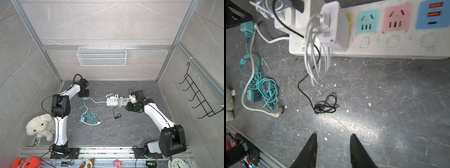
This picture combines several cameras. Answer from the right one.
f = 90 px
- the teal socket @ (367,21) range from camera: 15.8 cm
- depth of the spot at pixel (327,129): 23.9 cm
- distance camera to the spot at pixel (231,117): 44.9 cm
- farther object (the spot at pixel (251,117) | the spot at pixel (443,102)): the spot at pixel (251,117)
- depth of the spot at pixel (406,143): 17.4 cm
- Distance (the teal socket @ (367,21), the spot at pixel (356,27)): 1.9 cm
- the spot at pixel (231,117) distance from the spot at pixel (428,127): 74.4 cm
